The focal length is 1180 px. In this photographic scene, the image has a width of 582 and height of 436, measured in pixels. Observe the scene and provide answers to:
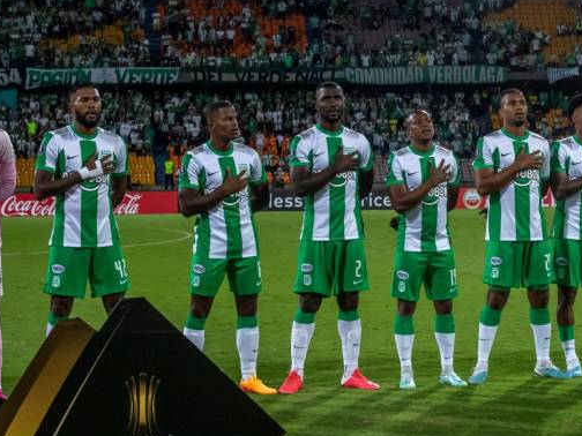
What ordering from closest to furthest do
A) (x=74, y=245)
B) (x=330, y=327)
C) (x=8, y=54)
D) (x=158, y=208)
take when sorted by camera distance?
(x=74, y=245) < (x=330, y=327) < (x=158, y=208) < (x=8, y=54)

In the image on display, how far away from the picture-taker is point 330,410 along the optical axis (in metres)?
8.36

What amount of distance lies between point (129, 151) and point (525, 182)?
2882 centimetres

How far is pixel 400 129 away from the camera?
136ft

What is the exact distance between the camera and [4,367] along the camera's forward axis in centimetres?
1061

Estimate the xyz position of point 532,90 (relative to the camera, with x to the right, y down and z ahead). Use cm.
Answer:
(882, -465, 4268)

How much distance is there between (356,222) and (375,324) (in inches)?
162

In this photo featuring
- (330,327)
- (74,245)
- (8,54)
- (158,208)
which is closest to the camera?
(74,245)

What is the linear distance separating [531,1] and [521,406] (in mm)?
39924

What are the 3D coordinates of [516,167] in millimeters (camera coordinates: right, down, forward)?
(1824, -406, 9456)

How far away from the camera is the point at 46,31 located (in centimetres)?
4106

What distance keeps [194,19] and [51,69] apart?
6.43 meters

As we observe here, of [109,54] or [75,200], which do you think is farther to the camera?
[109,54]

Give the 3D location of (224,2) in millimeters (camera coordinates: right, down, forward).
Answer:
(-2476, -8056, 44283)

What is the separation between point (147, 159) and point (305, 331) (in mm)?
29532

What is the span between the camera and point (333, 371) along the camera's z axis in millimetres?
10409

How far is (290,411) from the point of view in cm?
836

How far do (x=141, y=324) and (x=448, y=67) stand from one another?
1447 inches

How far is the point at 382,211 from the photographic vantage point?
32.4 m

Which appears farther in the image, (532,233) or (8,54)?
(8,54)

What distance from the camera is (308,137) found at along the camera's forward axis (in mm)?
9454

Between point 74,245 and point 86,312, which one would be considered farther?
point 86,312

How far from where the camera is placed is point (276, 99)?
4107 centimetres
